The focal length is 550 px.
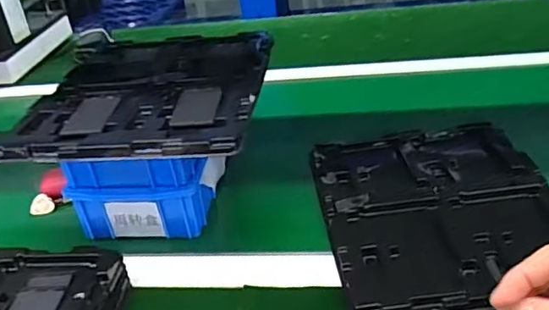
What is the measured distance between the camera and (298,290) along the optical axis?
46.0 centimetres

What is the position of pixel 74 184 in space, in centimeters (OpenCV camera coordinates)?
(-19.4, 2.8, 52.7)

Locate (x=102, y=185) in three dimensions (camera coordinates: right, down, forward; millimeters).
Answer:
(-166, 30, 526)

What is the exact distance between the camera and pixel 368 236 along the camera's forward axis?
19.68 inches

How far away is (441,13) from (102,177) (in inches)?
37.95

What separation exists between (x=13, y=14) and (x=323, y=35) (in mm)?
561

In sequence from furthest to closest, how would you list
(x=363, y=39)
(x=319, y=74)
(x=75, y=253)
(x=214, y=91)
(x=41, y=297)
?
(x=363, y=39)
(x=319, y=74)
(x=214, y=91)
(x=75, y=253)
(x=41, y=297)

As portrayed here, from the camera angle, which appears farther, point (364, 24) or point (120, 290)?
point (364, 24)

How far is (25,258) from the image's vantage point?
472 mm

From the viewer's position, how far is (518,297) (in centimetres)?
30.0

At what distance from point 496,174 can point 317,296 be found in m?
0.254

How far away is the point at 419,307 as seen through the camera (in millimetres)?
425

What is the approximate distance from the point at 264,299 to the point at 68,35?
89.3 centimetres

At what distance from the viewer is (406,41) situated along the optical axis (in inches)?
40.20

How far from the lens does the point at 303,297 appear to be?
1.485ft

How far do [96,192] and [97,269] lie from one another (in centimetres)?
10.7

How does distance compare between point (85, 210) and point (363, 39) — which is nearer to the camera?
point (85, 210)

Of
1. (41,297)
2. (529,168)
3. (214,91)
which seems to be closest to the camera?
(41,297)

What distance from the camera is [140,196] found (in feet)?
1.739

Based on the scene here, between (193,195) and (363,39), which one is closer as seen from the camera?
(193,195)

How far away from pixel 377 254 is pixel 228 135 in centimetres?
17.0

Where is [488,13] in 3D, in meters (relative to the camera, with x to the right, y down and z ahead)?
(0.466, -0.307, 1.223)

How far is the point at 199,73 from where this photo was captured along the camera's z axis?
1.860ft
